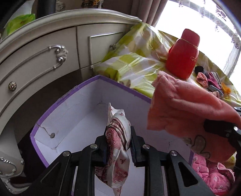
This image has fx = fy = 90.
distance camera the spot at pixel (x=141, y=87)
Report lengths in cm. 24.1
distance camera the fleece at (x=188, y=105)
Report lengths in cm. 7.6
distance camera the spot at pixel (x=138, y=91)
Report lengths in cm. 23.7
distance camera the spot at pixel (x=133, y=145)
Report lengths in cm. 8.3
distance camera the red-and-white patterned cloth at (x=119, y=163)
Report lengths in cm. 7.2
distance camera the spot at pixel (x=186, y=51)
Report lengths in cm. 25.1
